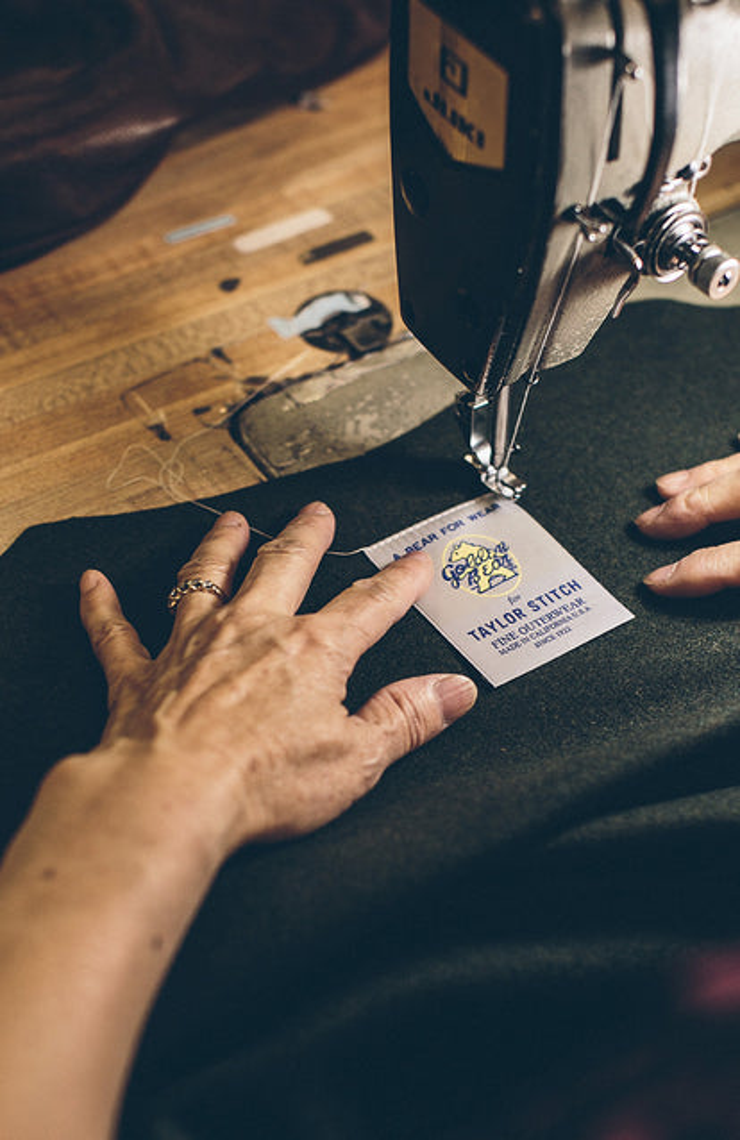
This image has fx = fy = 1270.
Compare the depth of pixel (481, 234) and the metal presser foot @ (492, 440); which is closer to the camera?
Pixel (481, 234)

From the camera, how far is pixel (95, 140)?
59.9cm

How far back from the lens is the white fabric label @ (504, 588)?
42.3cm

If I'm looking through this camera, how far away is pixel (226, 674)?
36.9cm

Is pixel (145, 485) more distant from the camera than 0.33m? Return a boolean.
True

